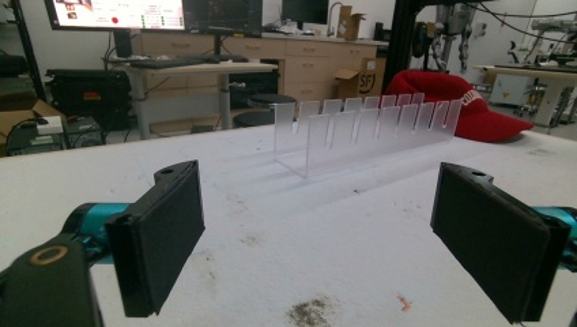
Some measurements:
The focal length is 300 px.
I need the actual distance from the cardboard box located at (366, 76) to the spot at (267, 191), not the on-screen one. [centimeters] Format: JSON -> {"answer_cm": 308.1}
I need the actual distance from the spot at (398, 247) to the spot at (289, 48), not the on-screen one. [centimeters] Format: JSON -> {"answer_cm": 291.9}
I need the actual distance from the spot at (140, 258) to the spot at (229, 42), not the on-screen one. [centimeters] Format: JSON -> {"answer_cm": 282.6}
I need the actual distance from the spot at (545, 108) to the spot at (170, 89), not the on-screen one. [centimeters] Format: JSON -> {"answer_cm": 269.0}
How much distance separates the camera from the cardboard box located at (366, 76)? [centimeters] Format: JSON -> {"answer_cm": 310.3}
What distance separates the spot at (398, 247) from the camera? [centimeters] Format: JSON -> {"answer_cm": 22.0}
